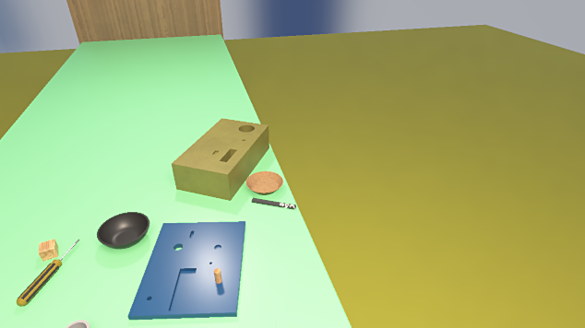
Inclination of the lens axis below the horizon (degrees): 33 degrees
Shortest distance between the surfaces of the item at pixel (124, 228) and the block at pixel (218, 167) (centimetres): 10.2 cm
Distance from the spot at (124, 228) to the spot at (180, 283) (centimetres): 16.2 cm
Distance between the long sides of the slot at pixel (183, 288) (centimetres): 2.4 cm
